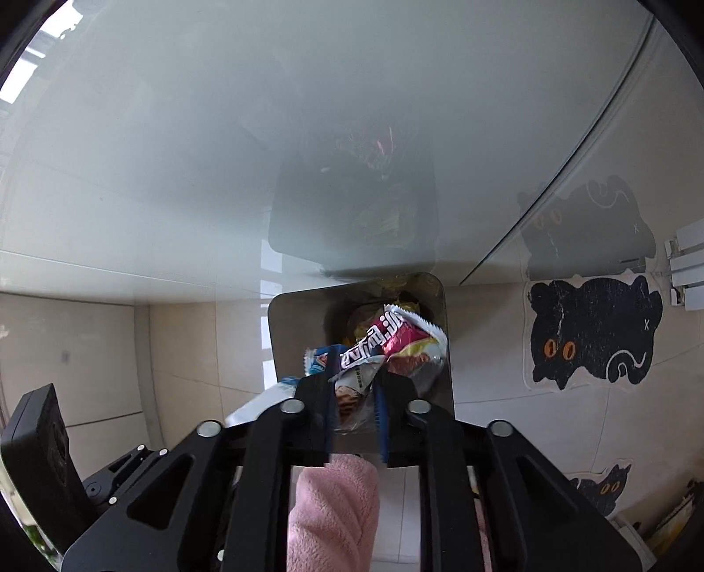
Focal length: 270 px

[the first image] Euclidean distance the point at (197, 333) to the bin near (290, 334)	68.2 centimeters
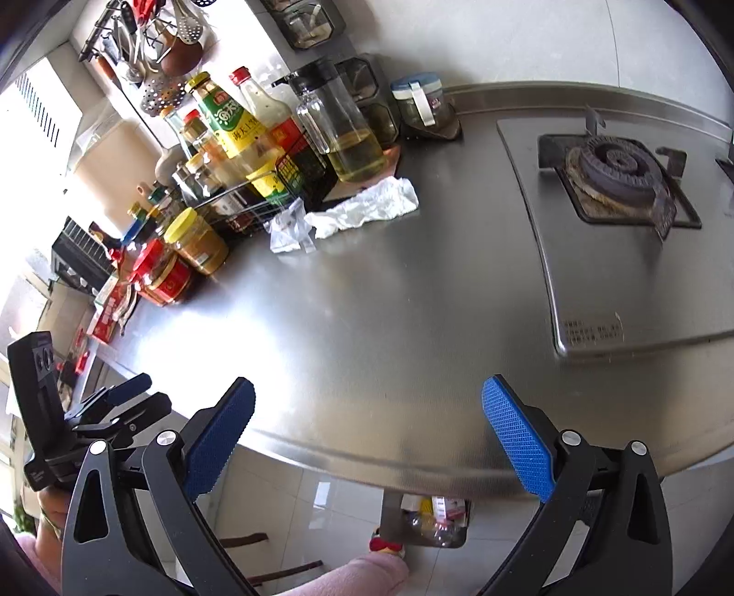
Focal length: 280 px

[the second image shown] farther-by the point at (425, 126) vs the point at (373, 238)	7.1 centimeters
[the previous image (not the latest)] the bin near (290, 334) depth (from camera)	32.3 centimeters
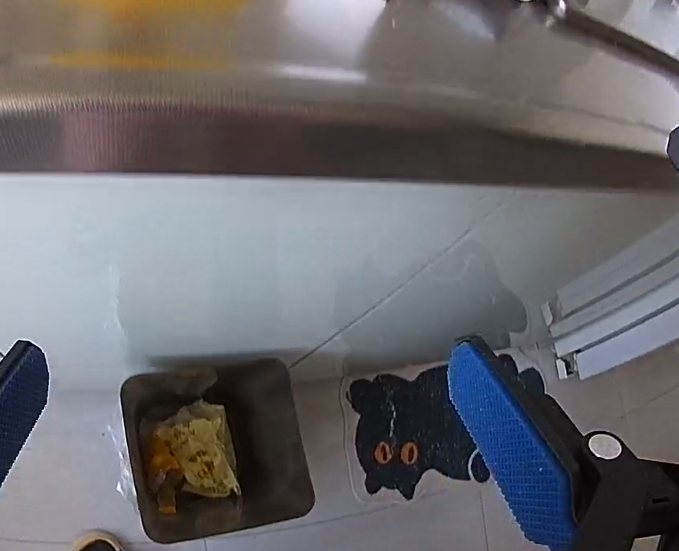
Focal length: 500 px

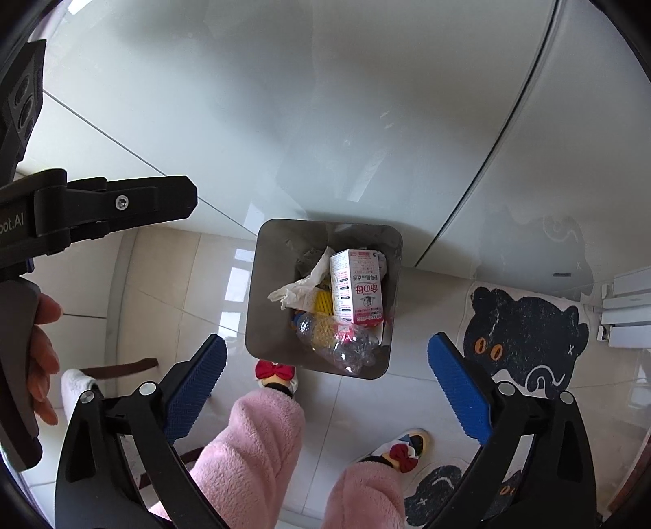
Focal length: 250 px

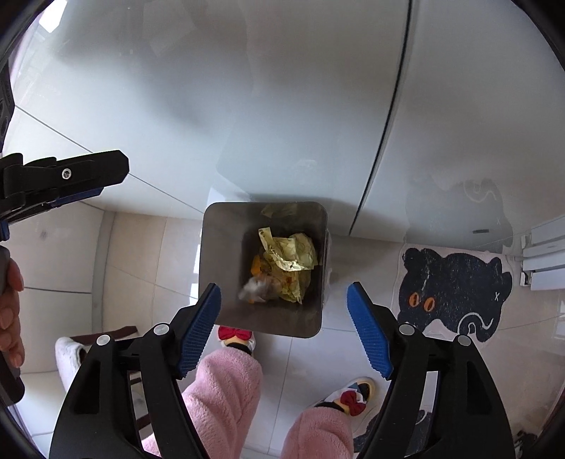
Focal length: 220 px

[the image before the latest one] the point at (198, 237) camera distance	82.5 centimeters
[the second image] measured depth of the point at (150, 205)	50.5 centimeters
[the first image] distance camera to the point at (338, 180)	10.4 centimeters
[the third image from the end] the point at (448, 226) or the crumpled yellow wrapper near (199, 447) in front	the point at (448, 226)
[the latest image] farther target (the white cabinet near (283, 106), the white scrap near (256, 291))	the white scrap
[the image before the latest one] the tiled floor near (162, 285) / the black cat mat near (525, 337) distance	127.1 centimeters
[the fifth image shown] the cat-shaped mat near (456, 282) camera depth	53.7 centimeters
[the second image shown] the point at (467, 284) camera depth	24.0 centimeters
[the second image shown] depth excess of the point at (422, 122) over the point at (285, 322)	9.0 centimeters
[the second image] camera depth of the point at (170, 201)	44.4 centimeters
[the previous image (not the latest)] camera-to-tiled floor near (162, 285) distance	83.7 centimeters
